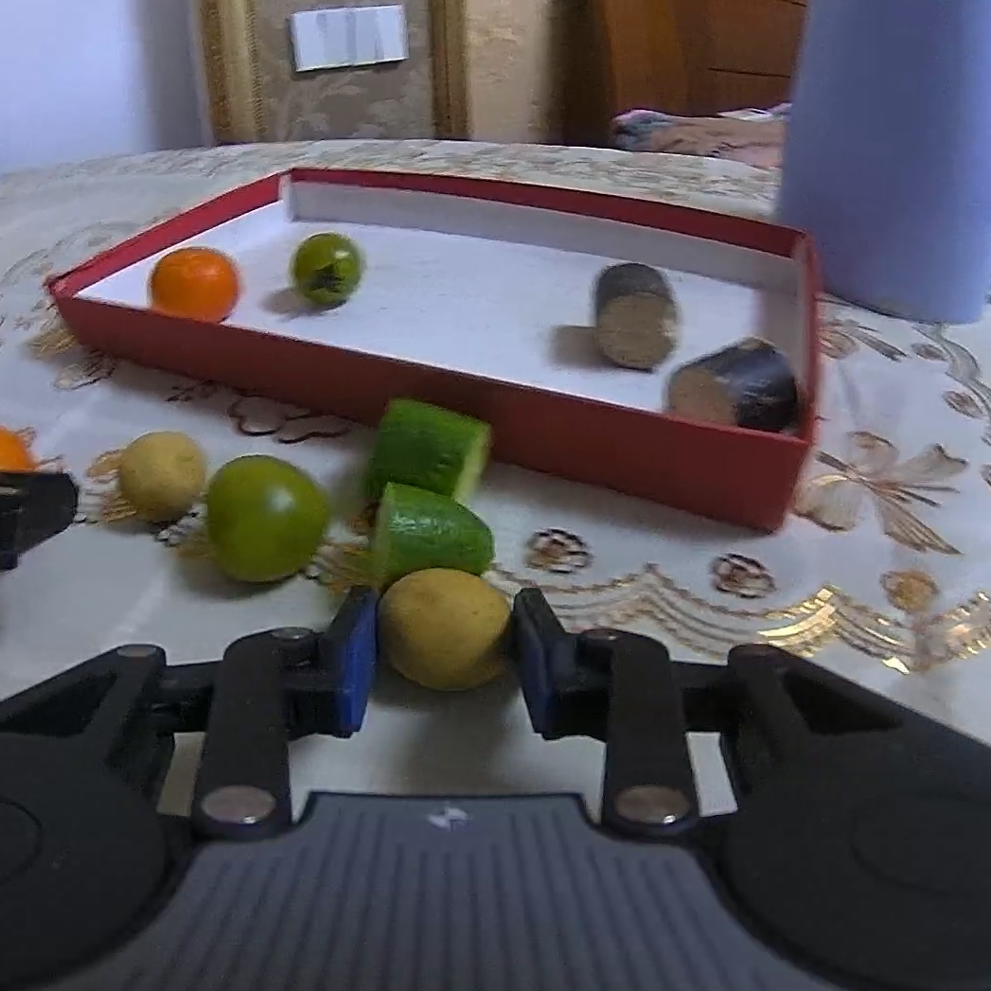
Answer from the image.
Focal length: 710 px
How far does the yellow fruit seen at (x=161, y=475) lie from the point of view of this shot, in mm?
The yellow fruit seen at (x=161, y=475) sits about 201 millimetres away.
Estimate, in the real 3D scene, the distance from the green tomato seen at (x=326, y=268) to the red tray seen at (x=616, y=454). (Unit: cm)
I'd say 17.0 centimetres.
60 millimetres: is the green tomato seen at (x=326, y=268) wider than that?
No.
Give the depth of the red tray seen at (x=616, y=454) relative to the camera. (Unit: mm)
The camera is 203 millimetres from the red tray seen at (x=616, y=454).
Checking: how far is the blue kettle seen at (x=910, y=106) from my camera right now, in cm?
I'd say 27.3 centimetres.
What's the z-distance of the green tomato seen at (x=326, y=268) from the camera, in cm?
31.1 centimetres from the camera.
